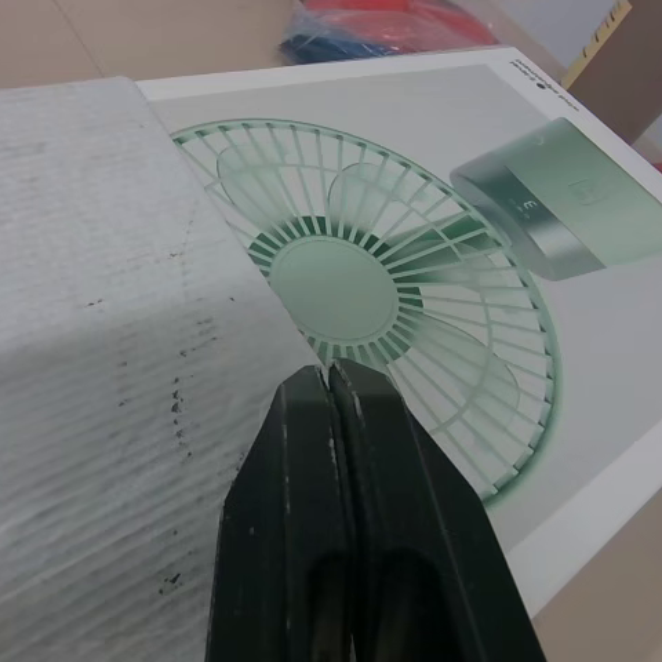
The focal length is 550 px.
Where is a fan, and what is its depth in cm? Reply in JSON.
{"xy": [389, 272], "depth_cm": 12.6}
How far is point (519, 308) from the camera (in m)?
0.13
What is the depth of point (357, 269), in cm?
12.4
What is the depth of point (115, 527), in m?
0.08
